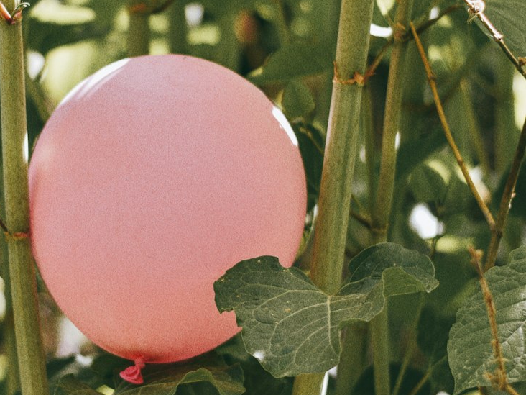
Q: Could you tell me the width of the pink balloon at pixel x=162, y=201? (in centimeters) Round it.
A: ~21 centimeters
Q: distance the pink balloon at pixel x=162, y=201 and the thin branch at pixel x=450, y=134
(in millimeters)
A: ~239 millimeters
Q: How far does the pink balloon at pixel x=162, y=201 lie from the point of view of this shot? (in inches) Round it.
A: ~47 inches
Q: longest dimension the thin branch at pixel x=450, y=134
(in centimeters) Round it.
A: ~17 centimeters
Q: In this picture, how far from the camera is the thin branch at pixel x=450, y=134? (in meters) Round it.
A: ~1.26 meters
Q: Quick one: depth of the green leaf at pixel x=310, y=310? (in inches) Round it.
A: ~44 inches
